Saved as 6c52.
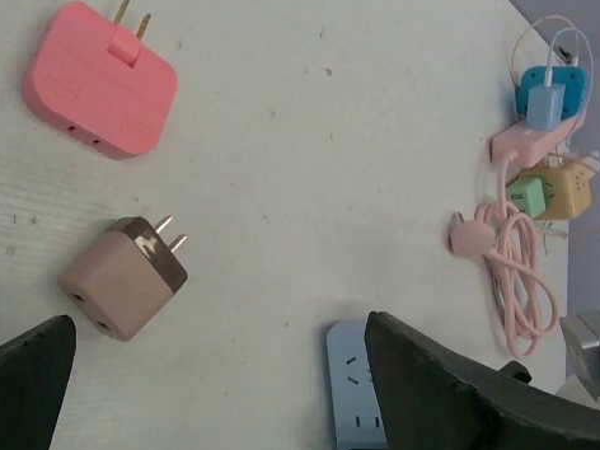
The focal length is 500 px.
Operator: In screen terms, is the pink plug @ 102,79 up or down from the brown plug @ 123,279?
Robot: up
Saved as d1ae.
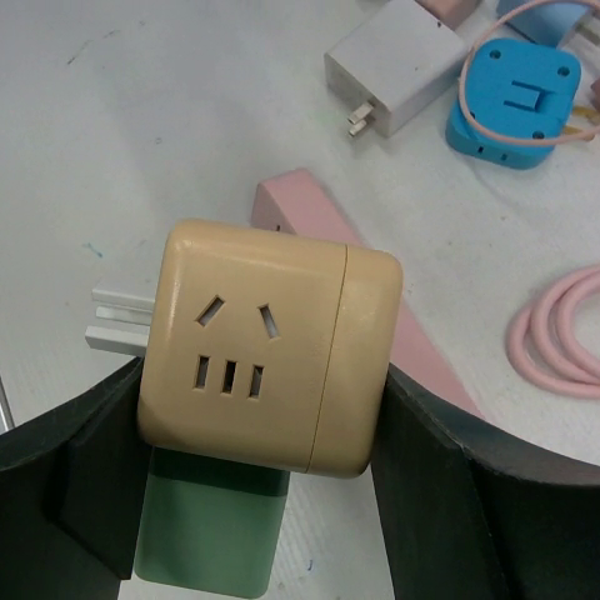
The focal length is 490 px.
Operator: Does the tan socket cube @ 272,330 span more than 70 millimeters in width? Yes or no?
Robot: no
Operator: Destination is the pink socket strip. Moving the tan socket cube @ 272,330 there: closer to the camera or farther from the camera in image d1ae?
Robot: farther
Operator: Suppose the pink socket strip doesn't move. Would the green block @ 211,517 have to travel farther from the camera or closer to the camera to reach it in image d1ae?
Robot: farther
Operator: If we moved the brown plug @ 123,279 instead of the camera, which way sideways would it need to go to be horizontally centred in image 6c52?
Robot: right
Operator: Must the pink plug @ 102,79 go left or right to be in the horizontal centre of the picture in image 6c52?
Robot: right
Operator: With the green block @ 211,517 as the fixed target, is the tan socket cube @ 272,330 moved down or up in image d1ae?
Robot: down
